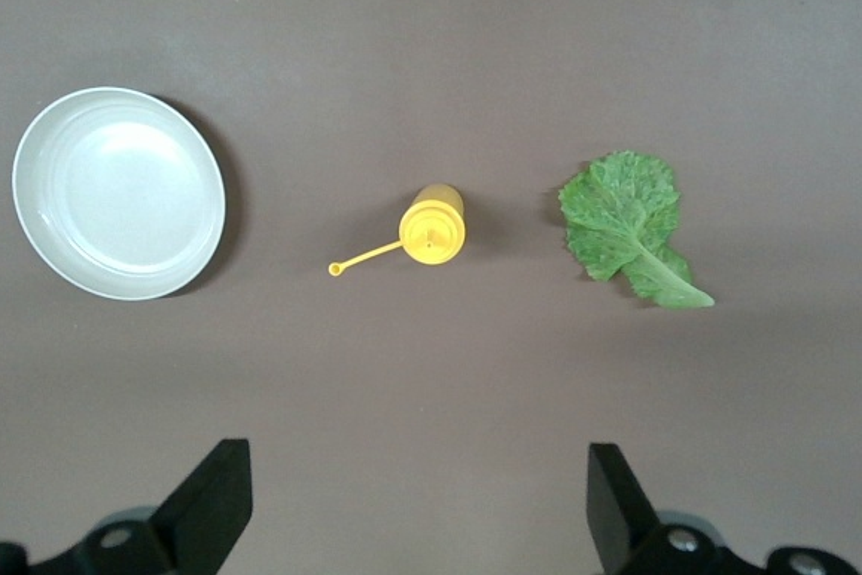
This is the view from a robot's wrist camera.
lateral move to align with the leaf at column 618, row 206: Right 16.0 cm.
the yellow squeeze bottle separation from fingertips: 25.4 cm.
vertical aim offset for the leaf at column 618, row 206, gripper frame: Up 5.4 cm.
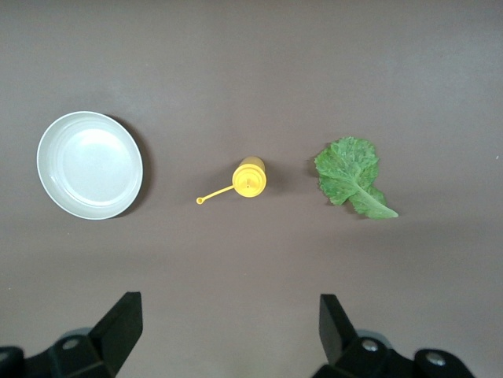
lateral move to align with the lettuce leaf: Right 18.1 cm.
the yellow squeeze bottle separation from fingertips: 26.4 cm.
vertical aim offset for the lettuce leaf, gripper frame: Up 6.1 cm.
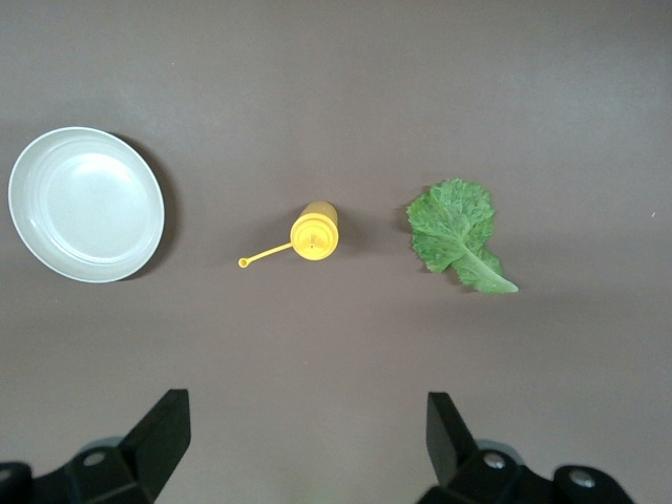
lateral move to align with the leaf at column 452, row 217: Right 15.9 cm.
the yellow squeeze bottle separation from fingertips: 24.1 cm.
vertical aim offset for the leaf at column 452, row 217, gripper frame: Up 6.4 cm.
